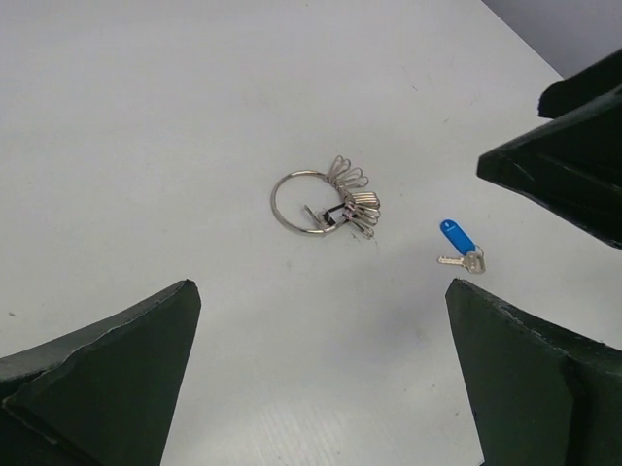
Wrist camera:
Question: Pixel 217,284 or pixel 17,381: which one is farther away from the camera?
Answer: pixel 217,284

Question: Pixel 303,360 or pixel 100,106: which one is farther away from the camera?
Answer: pixel 100,106

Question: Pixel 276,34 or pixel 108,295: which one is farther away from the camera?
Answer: pixel 276,34

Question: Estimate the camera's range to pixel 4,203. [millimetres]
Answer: 391

